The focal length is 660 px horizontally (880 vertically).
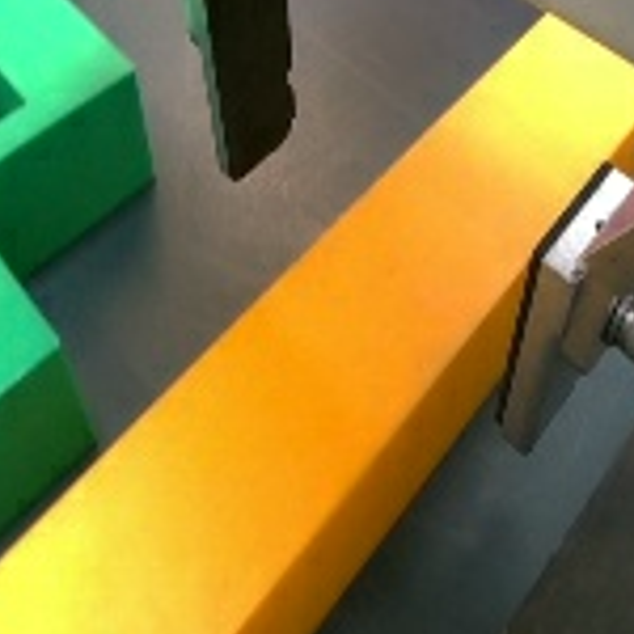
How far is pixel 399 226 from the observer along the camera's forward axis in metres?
0.151

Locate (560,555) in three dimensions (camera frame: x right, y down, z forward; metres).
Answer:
(0.053, 0.039, 0.138)

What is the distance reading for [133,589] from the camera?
0.360ft

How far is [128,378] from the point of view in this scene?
17.6 cm

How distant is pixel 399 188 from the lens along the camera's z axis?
0.514 ft

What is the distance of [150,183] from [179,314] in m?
0.043

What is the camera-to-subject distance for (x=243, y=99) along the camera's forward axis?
15.4 centimetres

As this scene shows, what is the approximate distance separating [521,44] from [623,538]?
0.106 meters

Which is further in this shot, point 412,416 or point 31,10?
point 31,10

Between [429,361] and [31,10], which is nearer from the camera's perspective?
[429,361]

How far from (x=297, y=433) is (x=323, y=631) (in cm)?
4.0

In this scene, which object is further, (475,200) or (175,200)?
(175,200)

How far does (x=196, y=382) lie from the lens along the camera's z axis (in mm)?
131

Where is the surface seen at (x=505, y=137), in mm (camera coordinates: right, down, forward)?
(47, -33, 166)

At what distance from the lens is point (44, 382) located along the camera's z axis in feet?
0.477

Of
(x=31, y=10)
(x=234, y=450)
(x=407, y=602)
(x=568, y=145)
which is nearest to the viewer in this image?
(x=234, y=450)

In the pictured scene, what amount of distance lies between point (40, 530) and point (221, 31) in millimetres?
85

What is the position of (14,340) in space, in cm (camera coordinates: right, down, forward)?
(-6.5, 0.4, 14.5)

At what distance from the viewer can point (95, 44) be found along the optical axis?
19.7 cm

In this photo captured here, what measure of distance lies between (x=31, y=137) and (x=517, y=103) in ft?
0.414

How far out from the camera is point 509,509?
0.155 meters

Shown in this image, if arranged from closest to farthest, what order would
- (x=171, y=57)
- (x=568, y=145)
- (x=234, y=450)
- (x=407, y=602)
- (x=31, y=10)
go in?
(x=234, y=450)
(x=407, y=602)
(x=568, y=145)
(x=31, y=10)
(x=171, y=57)
